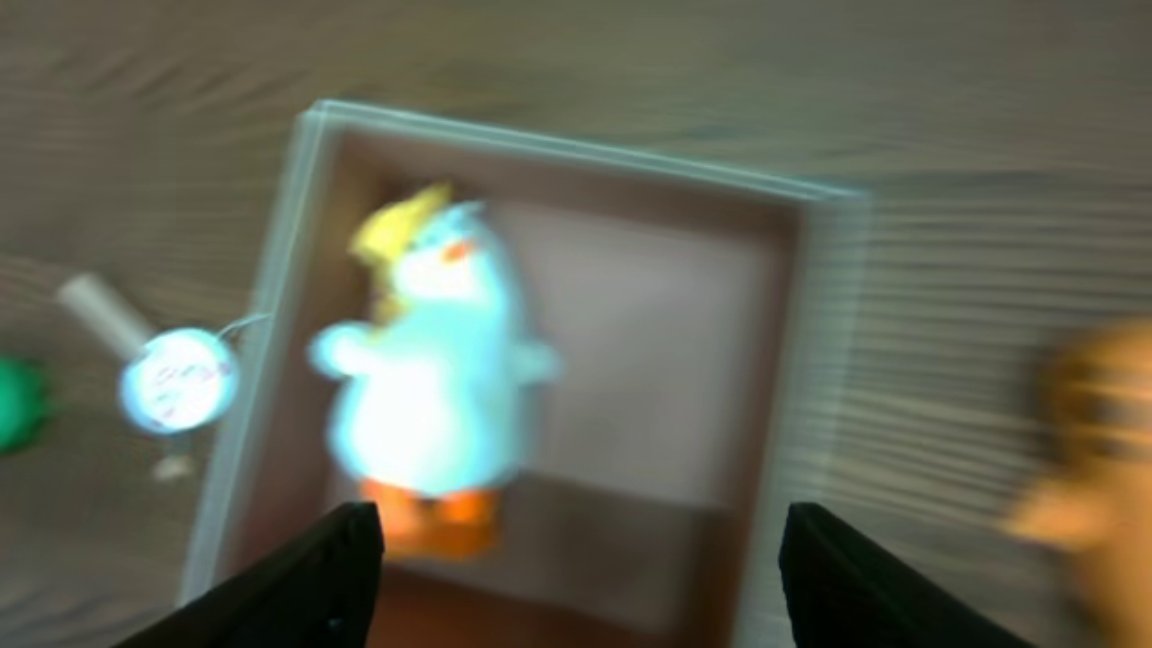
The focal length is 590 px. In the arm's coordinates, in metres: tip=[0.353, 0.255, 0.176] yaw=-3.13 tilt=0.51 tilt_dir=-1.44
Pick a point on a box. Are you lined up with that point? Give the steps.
Box: pixel (690, 260)
Where the gripper would land: (599, 425)
Gap right in the image ≈ 0.044 m
Gap up in the image ≈ 0.079 m
Image right, in the arm's axes = (cos(yaw), sin(yaw)) = (cos(-3.13), sin(-3.13)) = (-1.000, -0.012)
Image up, in the arm's axes = (-sin(yaw), cos(yaw)) = (0.012, -1.000)
Move = gap right × image right + gap up × image up = 0.044 × (-1.000, -0.012) + 0.079 × (0.012, -1.000) = (-0.043, -0.080) m
Target = tip + move = (0.353, 0.255) + (-0.043, -0.080) = (0.310, 0.175) m
Distance to move = √((-0.043)² + (-0.080)²) = 0.091 m
Lined up (within 0.02 m)? 0.091 ≥ 0.02, so no
